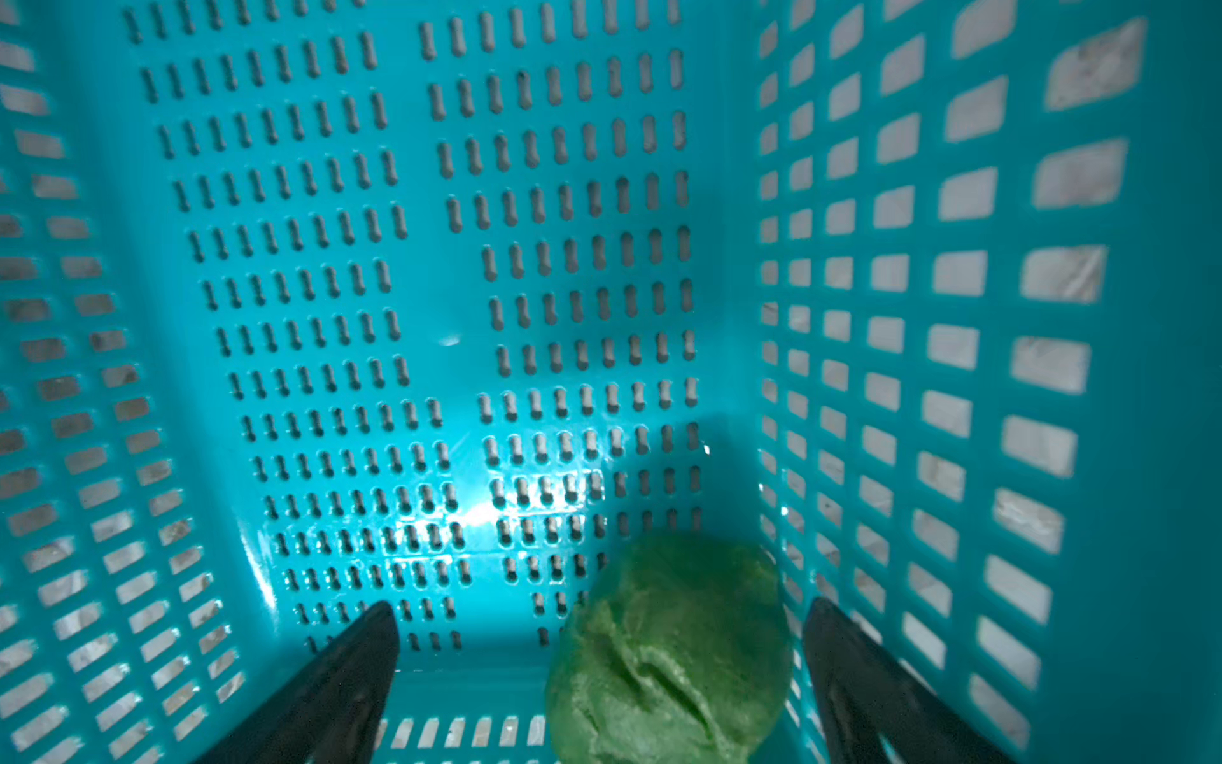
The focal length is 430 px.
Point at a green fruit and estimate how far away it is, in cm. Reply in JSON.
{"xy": [668, 682], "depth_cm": 10.9}
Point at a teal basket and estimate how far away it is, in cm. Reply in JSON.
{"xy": [464, 293], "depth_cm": 14.3}
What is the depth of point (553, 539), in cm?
16.4
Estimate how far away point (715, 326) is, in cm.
14.1
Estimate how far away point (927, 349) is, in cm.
7.5
